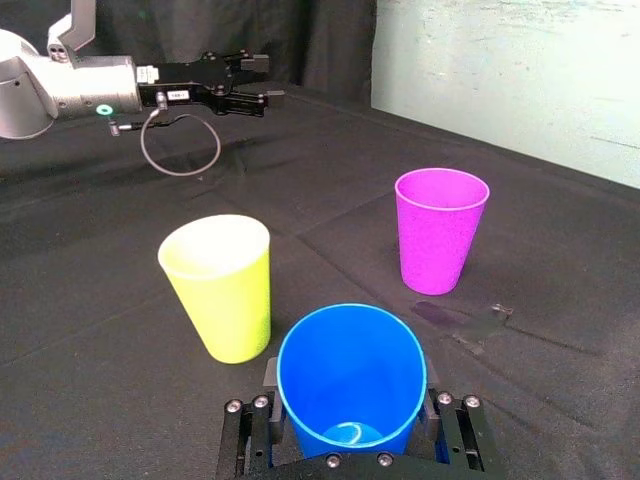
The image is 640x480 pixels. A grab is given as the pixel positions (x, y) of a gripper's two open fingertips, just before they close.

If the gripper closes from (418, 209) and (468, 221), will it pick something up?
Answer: No

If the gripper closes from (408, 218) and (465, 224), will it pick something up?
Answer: No

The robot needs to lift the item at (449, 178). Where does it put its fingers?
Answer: [[379, 215], [497, 228]]

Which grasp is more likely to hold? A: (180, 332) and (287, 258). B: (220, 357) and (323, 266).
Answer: A

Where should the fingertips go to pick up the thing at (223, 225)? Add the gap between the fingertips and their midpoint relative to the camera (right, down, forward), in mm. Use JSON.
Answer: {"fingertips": [[153, 300], [289, 265]], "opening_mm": 84, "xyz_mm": [-61, 22, 243]}

